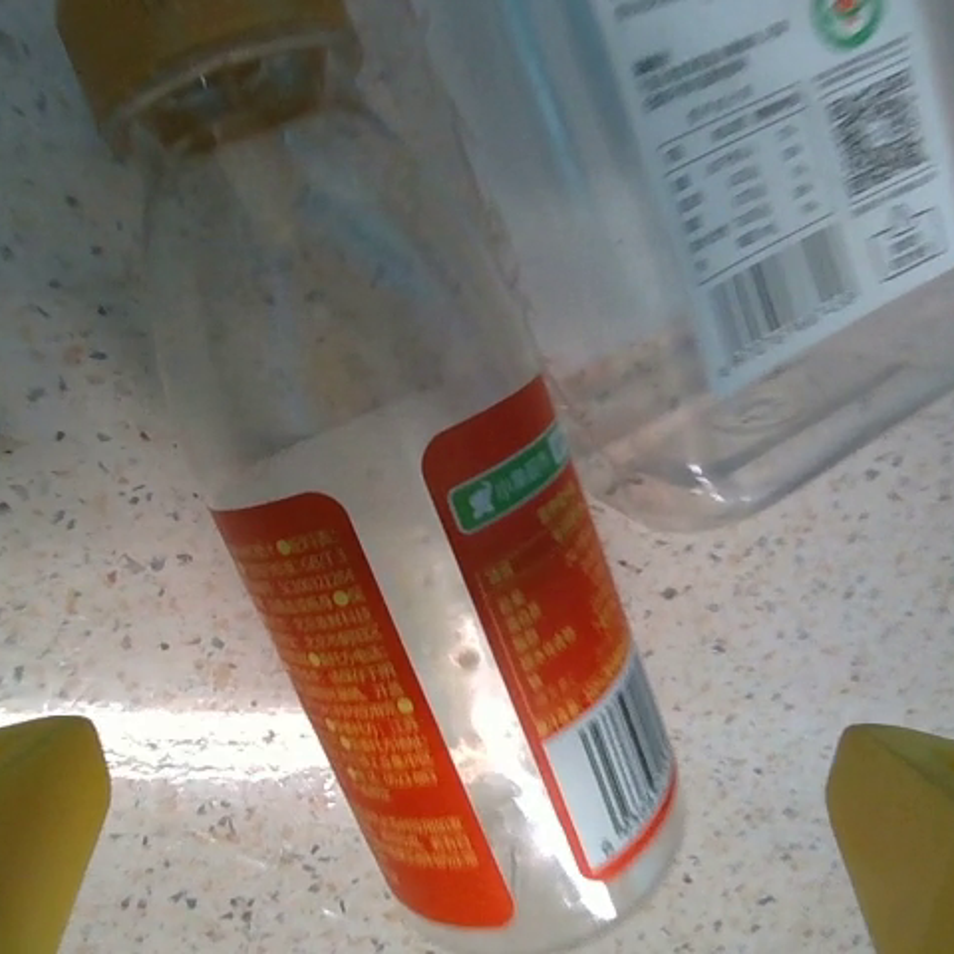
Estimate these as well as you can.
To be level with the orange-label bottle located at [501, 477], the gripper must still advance 2.7 cm.
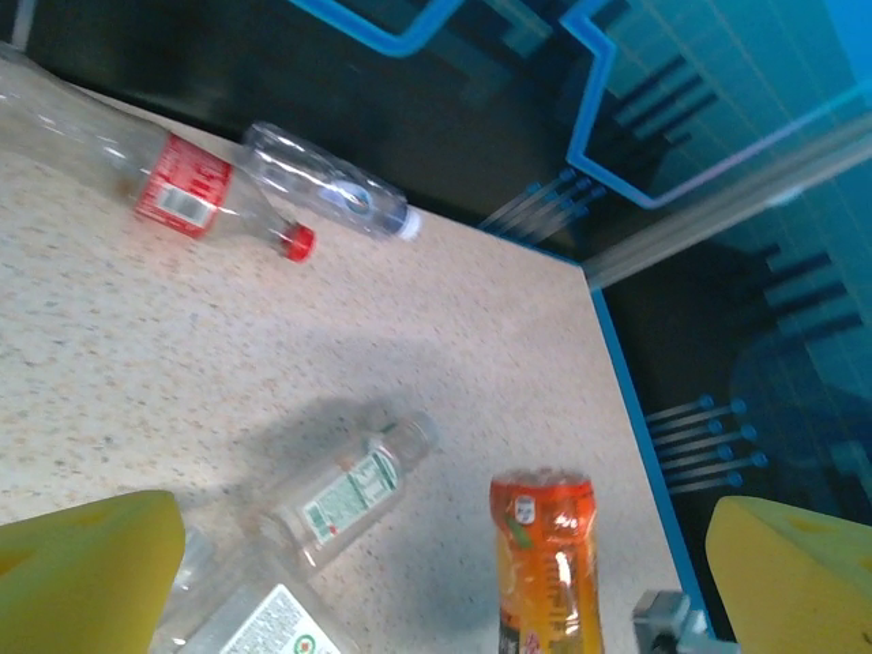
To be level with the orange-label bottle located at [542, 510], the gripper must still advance 15.8 cm.
